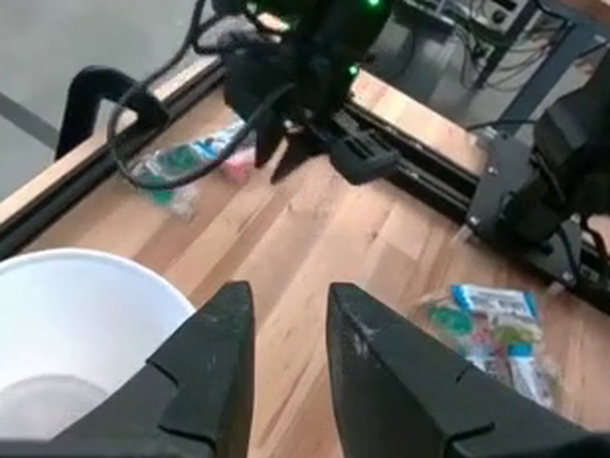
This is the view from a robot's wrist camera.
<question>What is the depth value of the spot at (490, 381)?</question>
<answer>Around 75 mm.</answer>
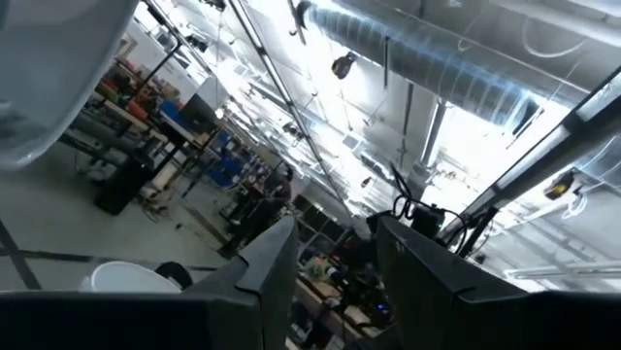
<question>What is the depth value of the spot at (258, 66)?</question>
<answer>Around 4778 mm.</answer>
